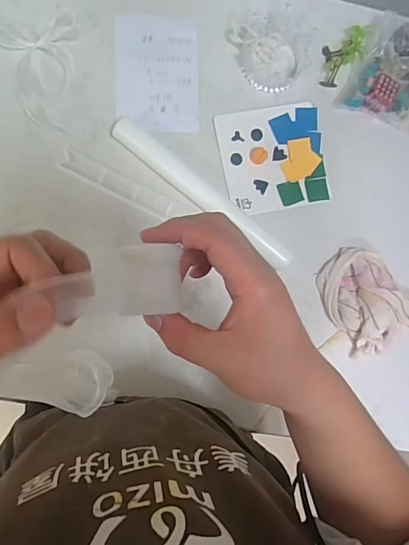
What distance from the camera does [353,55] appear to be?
695 mm

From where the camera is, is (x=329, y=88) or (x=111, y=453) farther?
(x=329, y=88)

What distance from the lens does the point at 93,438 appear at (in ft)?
1.181

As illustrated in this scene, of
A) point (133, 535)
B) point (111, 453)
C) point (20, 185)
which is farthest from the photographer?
point (20, 185)

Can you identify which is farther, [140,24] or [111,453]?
[140,24]

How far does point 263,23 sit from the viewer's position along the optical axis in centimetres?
67.7

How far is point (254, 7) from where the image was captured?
2.284ft

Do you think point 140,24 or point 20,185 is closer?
point 20,185

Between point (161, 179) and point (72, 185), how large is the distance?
13.3cm

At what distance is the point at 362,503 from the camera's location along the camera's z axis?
31.3 cm

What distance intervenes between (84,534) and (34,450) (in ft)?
0.511

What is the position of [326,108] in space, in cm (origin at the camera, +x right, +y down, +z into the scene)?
(20.1, -27.0, 70.0)

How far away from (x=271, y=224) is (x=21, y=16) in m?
0.498

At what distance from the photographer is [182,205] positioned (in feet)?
2.123

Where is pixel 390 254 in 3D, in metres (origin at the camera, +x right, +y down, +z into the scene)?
(0.309, -0.029, 0.706)

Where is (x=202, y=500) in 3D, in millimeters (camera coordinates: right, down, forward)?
(-1, 159, 289)

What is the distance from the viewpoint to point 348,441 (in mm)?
290

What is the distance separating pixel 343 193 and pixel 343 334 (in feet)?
0.752

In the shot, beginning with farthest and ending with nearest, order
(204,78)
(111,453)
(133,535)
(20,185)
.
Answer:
(204,78) > (20,185) > (111,453) > (133,535)

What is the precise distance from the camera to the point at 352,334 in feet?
2.154

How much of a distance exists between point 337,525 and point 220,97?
592 millimetres

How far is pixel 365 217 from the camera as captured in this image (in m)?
0.698

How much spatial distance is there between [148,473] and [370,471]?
160 millimetres
